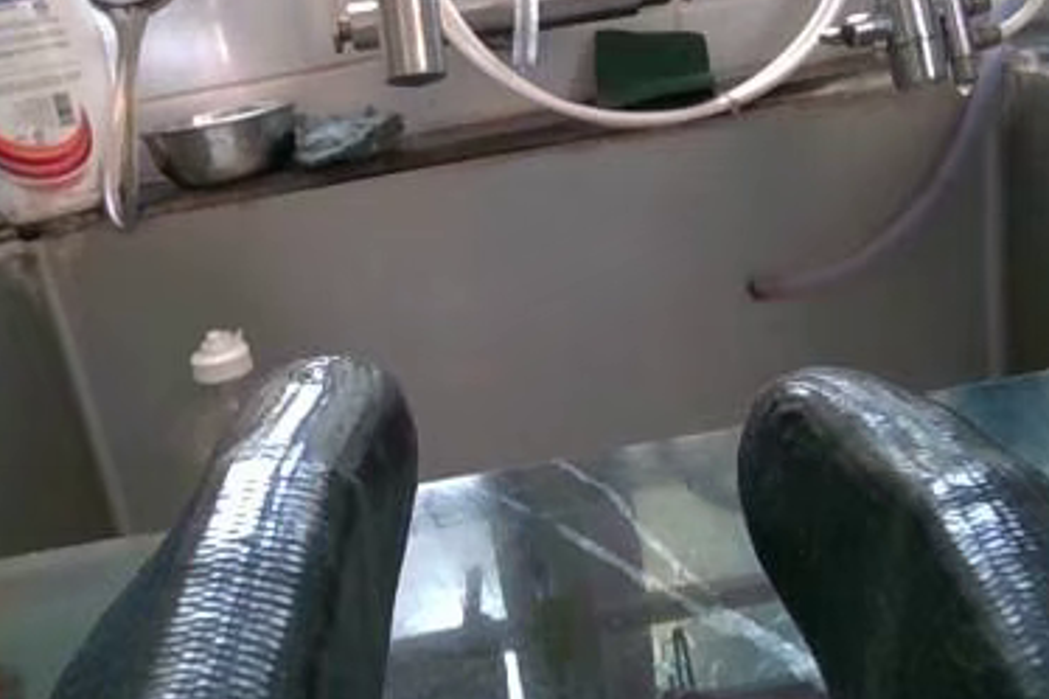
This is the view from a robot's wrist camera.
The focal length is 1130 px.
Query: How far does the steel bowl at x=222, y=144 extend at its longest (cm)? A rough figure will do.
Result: 7 cm
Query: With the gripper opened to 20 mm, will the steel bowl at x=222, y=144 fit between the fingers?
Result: no
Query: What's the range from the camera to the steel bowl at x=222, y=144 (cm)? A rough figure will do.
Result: 58 cm
